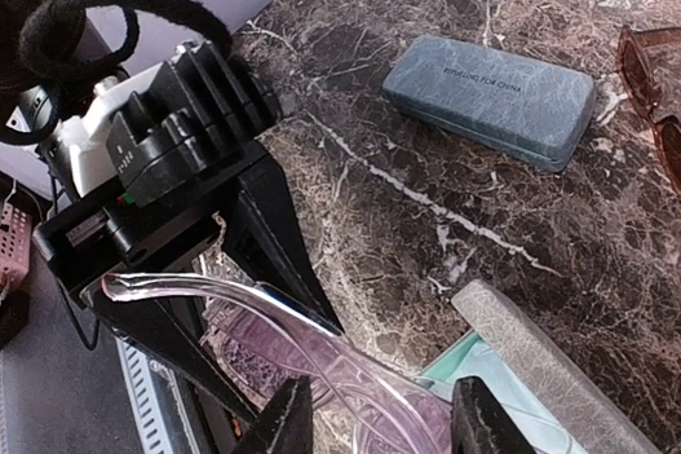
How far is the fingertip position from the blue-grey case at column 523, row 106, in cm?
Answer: Something like 23.7 centimetres.
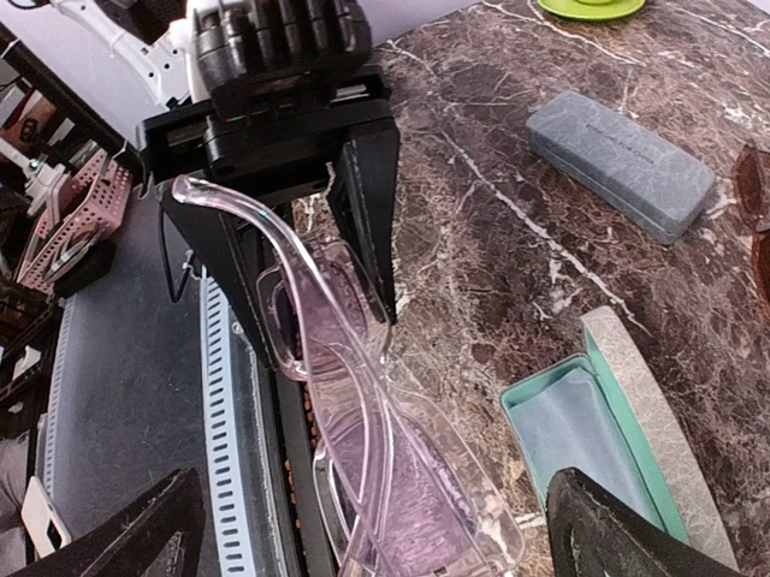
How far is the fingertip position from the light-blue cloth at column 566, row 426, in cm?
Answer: Something like 18.0 centimetres.
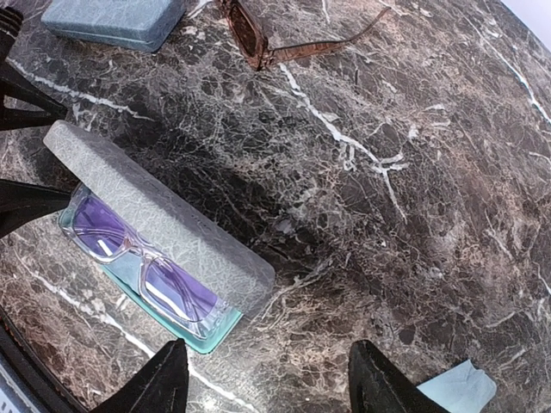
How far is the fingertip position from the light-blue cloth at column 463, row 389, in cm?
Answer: Something like 23.8 centimetres.
